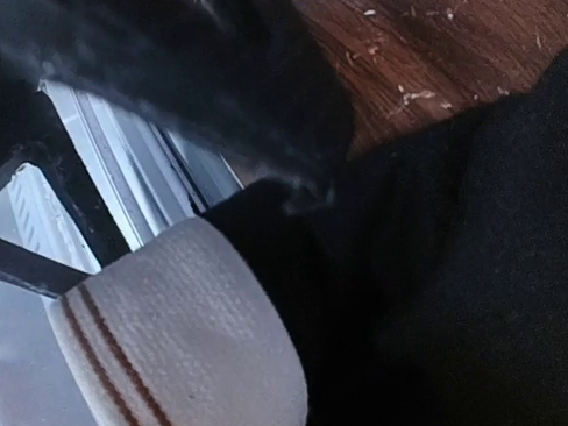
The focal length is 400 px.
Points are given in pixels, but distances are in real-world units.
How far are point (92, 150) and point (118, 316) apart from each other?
0.419 feet

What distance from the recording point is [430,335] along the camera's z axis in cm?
8.0

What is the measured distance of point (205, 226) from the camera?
74 mm

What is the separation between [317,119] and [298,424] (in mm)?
53

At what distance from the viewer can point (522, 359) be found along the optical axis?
2.67 inches

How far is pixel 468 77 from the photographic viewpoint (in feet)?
0.251

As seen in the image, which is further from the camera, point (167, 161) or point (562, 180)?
point (167, 161)

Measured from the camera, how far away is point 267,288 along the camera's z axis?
0.226ft

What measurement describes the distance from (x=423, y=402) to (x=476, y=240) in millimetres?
39

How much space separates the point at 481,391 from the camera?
0.072m

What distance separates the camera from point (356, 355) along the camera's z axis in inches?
3.49

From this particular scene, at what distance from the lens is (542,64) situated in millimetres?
67

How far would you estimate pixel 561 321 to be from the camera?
6.4 cm

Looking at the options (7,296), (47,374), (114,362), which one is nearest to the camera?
(114,362)

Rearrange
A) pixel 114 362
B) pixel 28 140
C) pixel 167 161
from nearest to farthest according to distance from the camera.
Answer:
1. pixel 114 362
2. pixel 28 140
3. pixel 167 161

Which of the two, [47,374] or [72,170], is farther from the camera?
[47,374]

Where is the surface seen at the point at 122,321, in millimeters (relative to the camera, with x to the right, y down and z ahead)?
(-26, 18, 59)

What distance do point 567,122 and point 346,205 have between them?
0.051 m

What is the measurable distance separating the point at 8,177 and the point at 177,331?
0.084 meters

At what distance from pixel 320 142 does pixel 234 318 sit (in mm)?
32

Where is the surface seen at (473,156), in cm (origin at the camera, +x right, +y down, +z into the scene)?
(4.1, -1.2, 7.8)

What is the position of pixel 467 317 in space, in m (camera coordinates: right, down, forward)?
(0.039, 0.022, 0.075)

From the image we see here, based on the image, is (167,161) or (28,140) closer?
(28,140)
